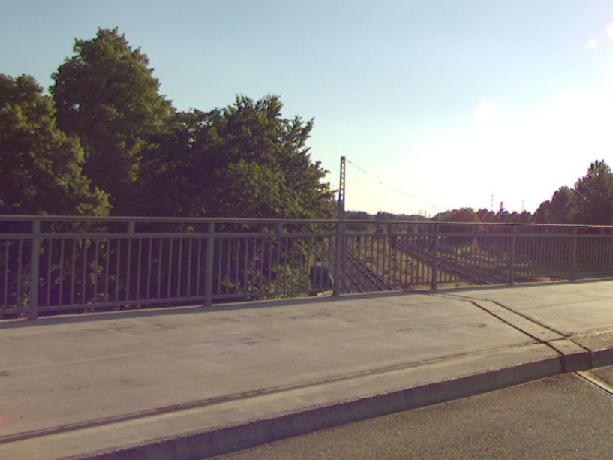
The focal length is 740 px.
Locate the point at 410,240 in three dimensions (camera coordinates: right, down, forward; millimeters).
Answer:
(1783, 174, 12853)

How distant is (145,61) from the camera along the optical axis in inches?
1951

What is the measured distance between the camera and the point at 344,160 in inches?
2536

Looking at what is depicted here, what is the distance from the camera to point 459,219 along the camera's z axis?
45.0 ft

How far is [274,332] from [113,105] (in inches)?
1623

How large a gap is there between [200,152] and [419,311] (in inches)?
943

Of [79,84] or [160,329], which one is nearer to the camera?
[160,329]

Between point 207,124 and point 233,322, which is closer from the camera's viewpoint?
point 233,322

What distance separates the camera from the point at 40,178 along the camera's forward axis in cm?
3931

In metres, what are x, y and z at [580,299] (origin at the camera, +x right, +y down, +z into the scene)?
(4.32, 1.06, 11.79)

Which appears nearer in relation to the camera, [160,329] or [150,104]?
[160,329]

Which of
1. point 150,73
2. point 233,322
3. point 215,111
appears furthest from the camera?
point 150,73

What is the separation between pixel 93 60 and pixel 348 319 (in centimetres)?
4275

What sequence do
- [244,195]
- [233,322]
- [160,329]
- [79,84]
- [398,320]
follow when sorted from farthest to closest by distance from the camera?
[79,84] → [244,195] → [398,320] → [233,322] → [160,329]

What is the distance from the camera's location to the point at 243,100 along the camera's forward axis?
1529 inches

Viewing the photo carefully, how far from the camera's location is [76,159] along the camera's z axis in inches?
1540

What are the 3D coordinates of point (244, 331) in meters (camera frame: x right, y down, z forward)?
(-0.68, 1.06, 8.11)

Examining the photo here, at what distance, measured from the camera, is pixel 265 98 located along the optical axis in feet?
127

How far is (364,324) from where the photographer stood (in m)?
8.81

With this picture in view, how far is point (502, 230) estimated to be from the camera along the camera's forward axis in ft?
47.7

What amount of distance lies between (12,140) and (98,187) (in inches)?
362

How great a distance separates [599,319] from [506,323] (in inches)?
57.5

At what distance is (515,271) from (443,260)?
232 cm
